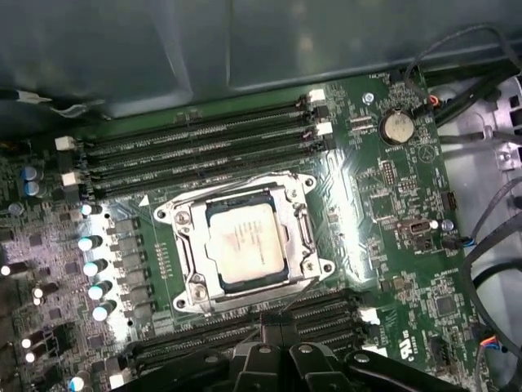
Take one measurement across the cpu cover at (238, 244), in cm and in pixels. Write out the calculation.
Actual size ≈ 8.2 cm
Edges: (180, 257), (311, 228)
Size in the image = √((311 - 180)² + (257 - 228)²) = 134 px
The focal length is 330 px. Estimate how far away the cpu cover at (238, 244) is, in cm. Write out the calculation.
Depth = focal length · actual size / size in the image = 330 · 8.2 / 134 = 20.2 cm
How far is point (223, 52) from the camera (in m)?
0.150
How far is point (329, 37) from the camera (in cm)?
15.7
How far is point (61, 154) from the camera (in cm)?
18.3
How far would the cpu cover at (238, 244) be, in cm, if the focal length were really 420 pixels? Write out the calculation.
Depth = focal length · actual size / size in the image = 420 · 8.2 / 134 = 25.7 cm
